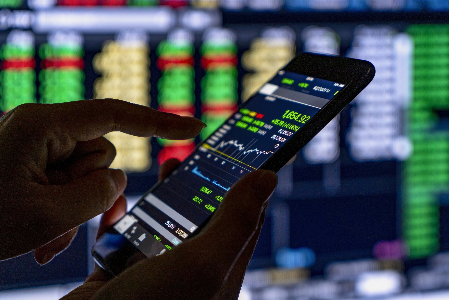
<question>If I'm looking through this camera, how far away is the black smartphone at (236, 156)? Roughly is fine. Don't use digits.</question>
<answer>Two hundred forty-eight millimetres.</answer>
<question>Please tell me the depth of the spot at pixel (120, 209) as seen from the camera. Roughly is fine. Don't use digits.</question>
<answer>Two hundred seventy-two millimetres.</answer>
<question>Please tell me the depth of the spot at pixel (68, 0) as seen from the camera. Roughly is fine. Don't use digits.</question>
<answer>Three hundred sixty millimetres.</answer>
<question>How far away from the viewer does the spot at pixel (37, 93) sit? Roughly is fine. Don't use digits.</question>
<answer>Three hundred sixty-eight millimetres.</answer>
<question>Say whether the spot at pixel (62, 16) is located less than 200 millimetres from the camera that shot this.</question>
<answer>No.</answer>
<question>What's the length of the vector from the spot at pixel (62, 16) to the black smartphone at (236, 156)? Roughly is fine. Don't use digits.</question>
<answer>One hundred seventy-one millimetres.</answer>
